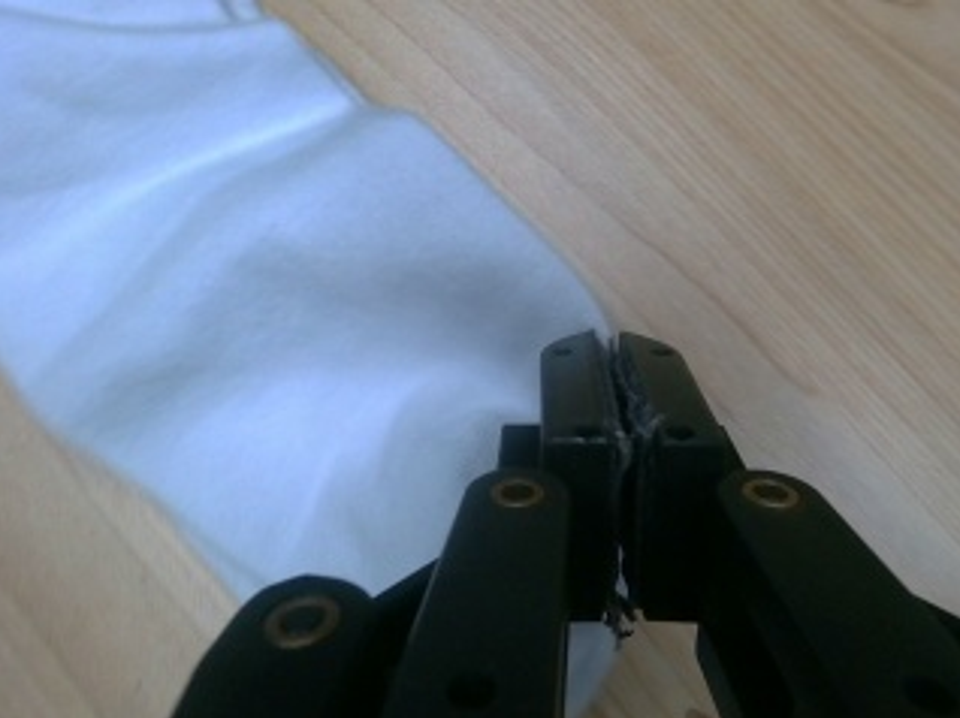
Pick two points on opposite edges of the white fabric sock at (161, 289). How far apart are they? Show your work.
True size ≈ 9.1 cm
Opposite edges: (46, 420), (346, 81)
Apparent size = √((346 - 46)² + (420 - 81)²) = 453 px
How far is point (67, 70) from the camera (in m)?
0.133
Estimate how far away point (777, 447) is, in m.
0.134
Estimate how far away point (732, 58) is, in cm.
15.3
